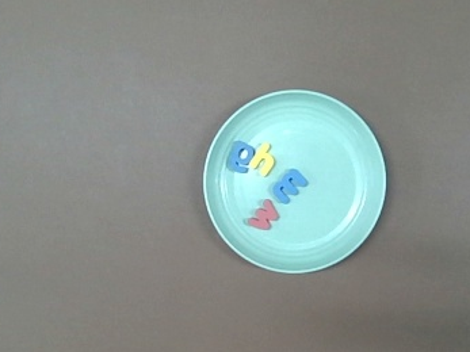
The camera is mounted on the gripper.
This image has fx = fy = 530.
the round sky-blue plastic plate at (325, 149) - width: 19.9 cm
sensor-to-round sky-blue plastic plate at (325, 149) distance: 58.8 cm
